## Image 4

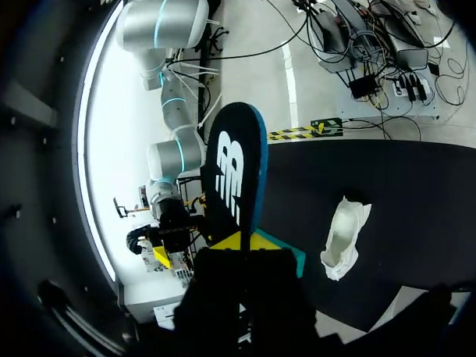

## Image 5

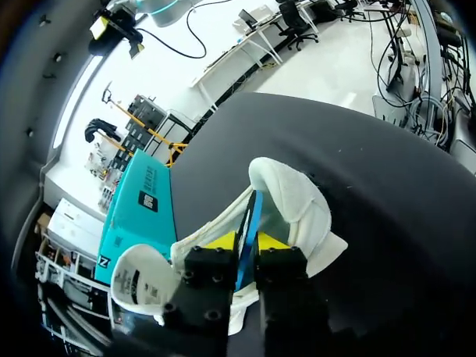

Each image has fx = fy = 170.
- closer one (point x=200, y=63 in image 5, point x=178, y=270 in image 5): point x=178, y=270 in image 5
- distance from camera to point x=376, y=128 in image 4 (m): 0.75
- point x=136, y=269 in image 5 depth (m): 0.10
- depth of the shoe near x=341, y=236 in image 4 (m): 0.35
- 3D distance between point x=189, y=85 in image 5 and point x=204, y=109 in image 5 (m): 0.58
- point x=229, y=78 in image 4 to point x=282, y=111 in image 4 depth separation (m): 0.74
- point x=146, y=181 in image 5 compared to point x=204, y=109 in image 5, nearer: point x=146, y=181 in image 5
